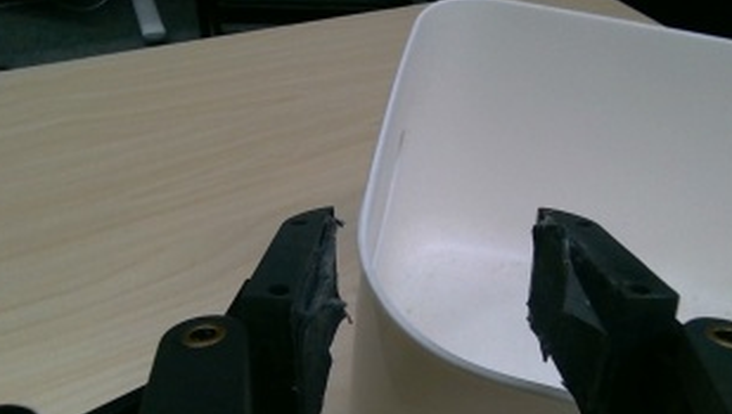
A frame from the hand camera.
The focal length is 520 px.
Prompt: nearer the camera? the spot at pixel 645,237 or the spot at pixel 583,22
Response: Going with the spot at pixel 583,22.

Prompt: Along the viewing direction, how far away is the spot at pixel 157,259? Round it.
Response: Roughly 30 centimeters.

Prompt: What is the distance between the camera and the spot at pixel 484,303? Round it.
Response: Somewhere near 28 centimeters.

Prompt: Depth estimate for the spot at pixel 619,332, please. Round it.
Response: Depth: 7 centimeters.

Prompt: How far do you reckon the spot at pixel 157,259 is from the spot at pixel 583,22? Round it.
Response: ~26 centimeters

Prompt: Could you estimate how far the spot at pixel 709,254 is from the camera? Round it.
Response: Approximately 29 centimeters.

Prompt: Depth of the spot at pixel 718,185 from the viewer? Round it.
Response: That's 27 centimeters.

